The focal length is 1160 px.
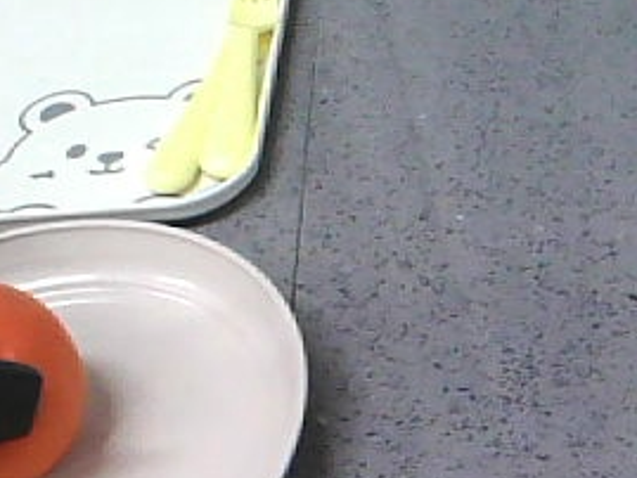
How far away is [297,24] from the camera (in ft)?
1.935

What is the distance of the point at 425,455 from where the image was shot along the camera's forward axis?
1.191 ft

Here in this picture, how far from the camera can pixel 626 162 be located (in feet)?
1.511

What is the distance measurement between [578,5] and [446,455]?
280 millimetres

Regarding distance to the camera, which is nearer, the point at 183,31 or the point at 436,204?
the point at 436,204

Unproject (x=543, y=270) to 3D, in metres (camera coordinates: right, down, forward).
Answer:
(0.082, 0.012, 0.420)

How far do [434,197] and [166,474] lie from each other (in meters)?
0.161

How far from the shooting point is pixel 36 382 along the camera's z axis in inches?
13.49

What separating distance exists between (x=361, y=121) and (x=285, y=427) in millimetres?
197

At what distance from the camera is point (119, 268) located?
17.43 inches

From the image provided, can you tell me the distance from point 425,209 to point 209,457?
0.466ft

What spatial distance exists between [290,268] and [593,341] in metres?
0.121

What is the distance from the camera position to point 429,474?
357 mm

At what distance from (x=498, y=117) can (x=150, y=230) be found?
0.529 feet

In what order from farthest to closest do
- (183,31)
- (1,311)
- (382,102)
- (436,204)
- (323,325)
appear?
(183,31)
(382,102)
(436,204)
(323,325)
(1,311)

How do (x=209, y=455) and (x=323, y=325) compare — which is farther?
(x=323, y=325)

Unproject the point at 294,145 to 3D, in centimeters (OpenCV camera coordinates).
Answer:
(-1.0, -4.0, 50.9)

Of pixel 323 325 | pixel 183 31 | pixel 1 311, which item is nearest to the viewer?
pixel 1 311

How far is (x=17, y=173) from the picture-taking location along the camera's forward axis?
20.51 inches

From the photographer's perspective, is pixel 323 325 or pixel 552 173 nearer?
pixel 323 325

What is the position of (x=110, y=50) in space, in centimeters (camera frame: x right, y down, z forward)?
(-10.3, -9.3, 59.2)

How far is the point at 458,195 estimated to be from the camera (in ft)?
1.518

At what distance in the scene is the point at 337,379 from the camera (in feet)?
1.300
